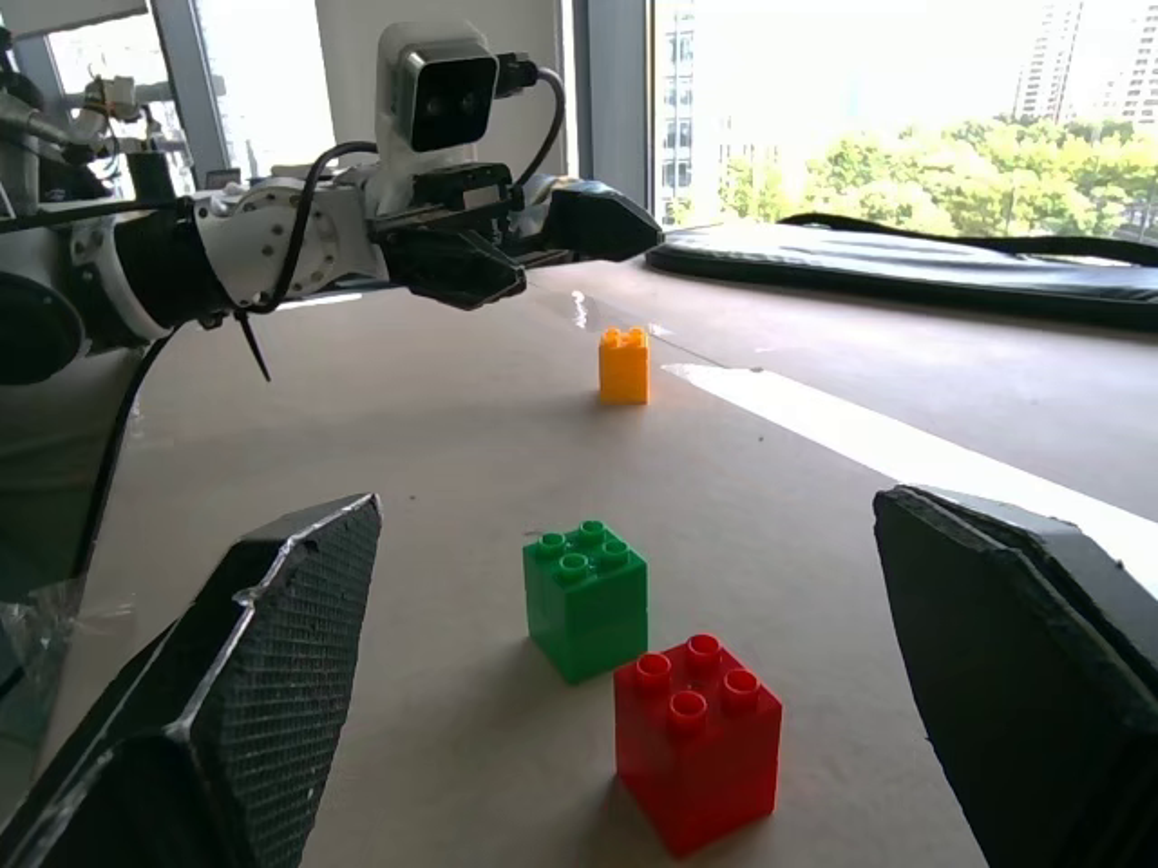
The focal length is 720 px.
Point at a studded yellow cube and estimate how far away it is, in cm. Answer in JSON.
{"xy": [625, 362], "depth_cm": 44.3}
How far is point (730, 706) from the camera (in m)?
0.169
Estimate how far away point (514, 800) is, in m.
0.194
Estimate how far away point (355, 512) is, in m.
0.094
